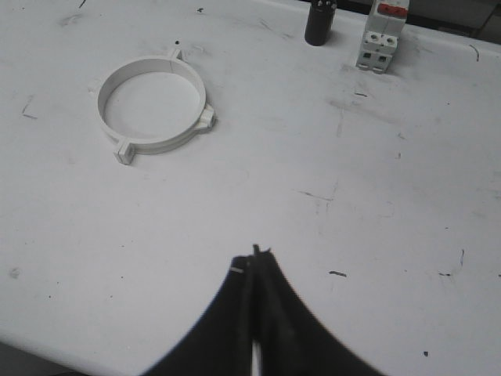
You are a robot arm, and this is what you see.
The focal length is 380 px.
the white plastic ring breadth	0.118 m.
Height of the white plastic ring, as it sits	0.020 m.
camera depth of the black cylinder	0.444 m.
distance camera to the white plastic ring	0.415 m.
